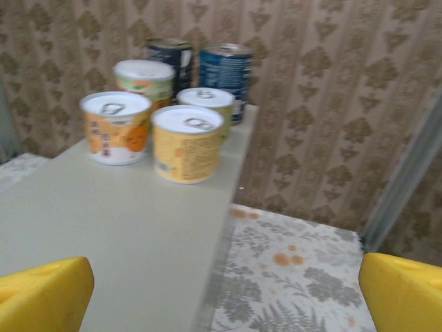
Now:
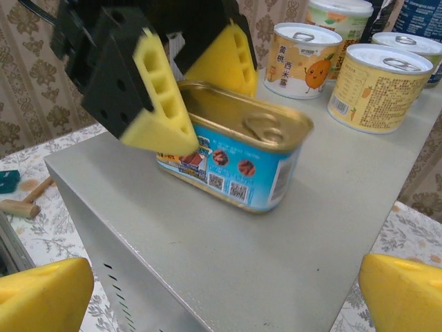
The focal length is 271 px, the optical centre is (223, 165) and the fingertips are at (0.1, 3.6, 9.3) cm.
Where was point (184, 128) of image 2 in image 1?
out of view
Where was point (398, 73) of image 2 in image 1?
[196, 134]
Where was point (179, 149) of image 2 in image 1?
out of view
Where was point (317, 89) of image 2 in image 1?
[141, 151]
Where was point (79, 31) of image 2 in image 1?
out of view
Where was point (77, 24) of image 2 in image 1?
out of view
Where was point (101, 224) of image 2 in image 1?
out of view
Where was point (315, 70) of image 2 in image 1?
[133, 136]
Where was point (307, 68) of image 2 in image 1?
[125, 136]
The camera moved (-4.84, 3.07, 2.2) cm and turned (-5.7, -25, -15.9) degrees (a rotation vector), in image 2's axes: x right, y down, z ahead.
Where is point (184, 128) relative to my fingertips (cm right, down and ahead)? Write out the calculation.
Same point in image 1: out of view, so can't triangulate
Depth by eye ≈ 14.6 cm
Right of the camera = (x − centre x) × depth ÷ focal length = (184 − 223) × 14.6 ÷ 271 = -2.1 cm
Down from the camera = (y − centre y) × depth ÷ focal length = (128 − 165) × 14.6 ÷ 271 = -2.0 cm
From the fingertips = (right, down, depth) − fingertips = (-2.1, -2.0, 14.6) − (0.1, 3.6, 9.3) = (-2.2, -5.6, 5.3) cm
Between the fingers? no
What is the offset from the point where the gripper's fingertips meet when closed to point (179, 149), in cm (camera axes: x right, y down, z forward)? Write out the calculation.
Same point in image 1: out of view, so can't triangulate
Depth by eye ≈ 15.2 cm
Right of the camera = (x − centre x) × depth ÷ focal length = (179 − 223) × 15.2 ÷ 271 = -2.5 cm
Down from the camera = (y − centre y) × depth ÷ focal length = (149 − 165) × 15.2 ÷ 271 = -0.9 cm
From the fingertips = (right, down, depth) − fingertips = (-2.5, -0.9, 15.2) − (0.1, 3.6, 9.3) = (-2.6, -4.5, 5.9) cm
Between the fingers? no
